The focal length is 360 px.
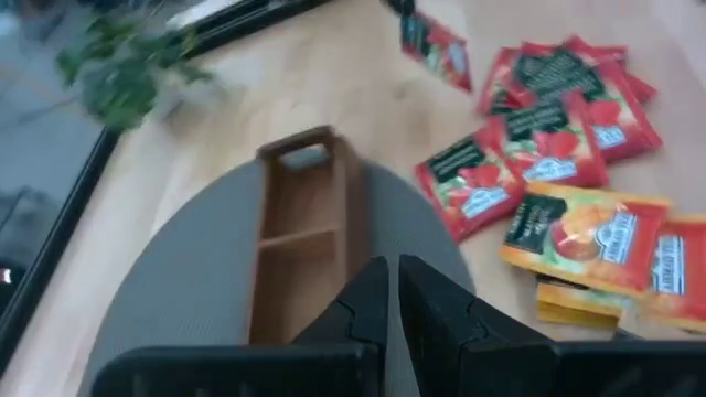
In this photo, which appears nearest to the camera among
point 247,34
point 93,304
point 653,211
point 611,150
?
point 653,211

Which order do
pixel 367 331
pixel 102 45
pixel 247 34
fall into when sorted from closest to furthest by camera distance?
pixel 367 331, pixel 102 45, pixel 247 34

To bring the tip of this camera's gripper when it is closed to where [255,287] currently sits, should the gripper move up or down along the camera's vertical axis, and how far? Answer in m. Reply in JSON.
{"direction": "down", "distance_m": 0.042}

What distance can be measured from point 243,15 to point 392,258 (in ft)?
1.568

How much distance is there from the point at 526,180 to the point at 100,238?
48.1cm

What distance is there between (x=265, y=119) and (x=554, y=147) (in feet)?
1.005

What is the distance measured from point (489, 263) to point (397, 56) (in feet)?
0.807

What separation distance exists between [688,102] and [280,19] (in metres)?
0.485

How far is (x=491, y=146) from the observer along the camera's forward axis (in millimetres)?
273

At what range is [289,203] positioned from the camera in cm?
31.0

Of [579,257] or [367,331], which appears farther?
[579,257]

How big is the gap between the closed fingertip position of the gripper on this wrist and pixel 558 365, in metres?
0.075

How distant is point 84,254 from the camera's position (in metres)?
0.439

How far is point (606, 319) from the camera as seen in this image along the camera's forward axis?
19.8 cm

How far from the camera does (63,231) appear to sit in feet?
1.530

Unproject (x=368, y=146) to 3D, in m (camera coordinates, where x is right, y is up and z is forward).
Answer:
(0.012, 0.053, 0.334)

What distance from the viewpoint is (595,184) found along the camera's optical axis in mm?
230

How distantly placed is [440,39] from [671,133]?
169 mm

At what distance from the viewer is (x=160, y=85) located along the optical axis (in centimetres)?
49.0

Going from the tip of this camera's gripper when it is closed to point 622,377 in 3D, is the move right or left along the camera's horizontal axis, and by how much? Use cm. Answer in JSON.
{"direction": "right", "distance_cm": 1.7}

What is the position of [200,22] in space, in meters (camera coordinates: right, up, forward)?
(-0.263, 0.304, 0.598)

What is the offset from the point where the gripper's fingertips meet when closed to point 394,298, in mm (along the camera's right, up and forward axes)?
(17, -49, 144)

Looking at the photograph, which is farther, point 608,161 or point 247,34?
point 247,34

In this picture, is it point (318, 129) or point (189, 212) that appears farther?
point (189, 212)

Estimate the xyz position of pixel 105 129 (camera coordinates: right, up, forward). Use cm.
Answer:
(-39.1, 11.4, 55.1)

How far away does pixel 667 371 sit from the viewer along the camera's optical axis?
0.036m

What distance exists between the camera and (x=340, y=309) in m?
0.070
